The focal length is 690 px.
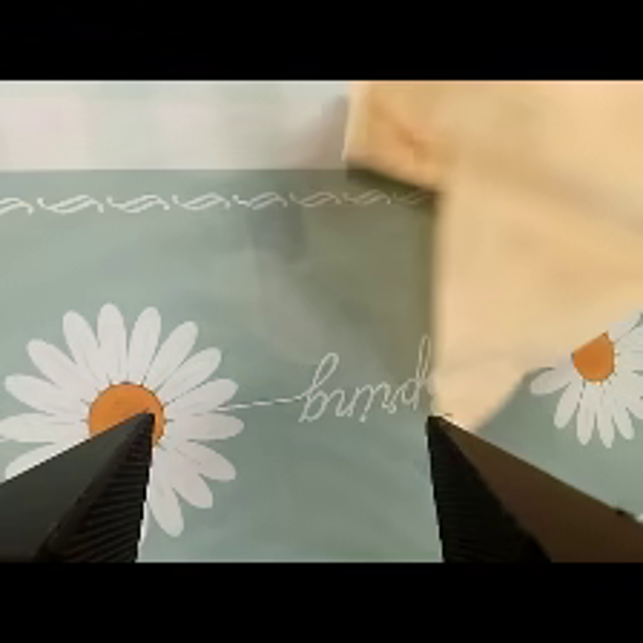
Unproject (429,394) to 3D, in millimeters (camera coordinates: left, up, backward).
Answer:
(-77, -37, -413)

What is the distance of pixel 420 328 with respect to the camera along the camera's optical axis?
418 mm

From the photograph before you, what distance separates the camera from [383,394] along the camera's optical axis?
0.40m

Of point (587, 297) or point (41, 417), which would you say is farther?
point (587, 297)

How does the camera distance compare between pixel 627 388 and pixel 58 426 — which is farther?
pixel 627 388

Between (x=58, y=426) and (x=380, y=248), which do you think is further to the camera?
(x=380, y=248)

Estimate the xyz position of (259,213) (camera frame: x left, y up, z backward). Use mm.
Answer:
(23, 67, -390)

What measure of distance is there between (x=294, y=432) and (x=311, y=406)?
1.8cm

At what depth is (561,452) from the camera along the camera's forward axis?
1.459ft

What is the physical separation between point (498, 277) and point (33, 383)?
288mm

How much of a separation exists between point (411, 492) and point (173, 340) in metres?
0.16

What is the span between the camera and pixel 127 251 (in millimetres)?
356

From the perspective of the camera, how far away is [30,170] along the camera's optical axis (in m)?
0.34

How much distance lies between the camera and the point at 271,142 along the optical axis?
1.312 feet

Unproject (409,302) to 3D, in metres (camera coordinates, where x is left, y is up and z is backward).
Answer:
(-0.066, 0.018, -0.418)

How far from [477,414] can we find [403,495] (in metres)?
0.07

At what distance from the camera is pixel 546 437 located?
0.44 meters

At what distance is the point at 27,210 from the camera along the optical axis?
34.1cm

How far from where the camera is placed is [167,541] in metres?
0.34

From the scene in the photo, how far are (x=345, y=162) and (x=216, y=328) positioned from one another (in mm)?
134

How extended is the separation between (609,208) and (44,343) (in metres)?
0.38
